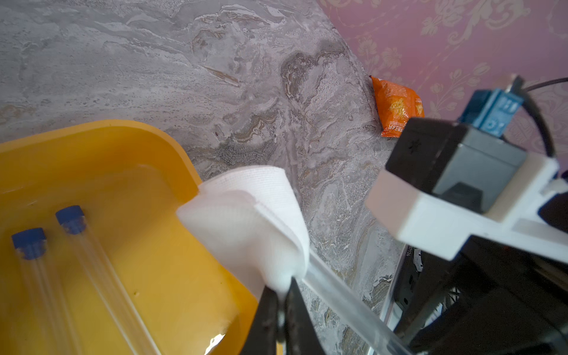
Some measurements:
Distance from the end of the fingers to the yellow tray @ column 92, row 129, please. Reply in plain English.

Measured from the fingertips, the yellow tray @ column 92, row 129 is 169 millimeters away.

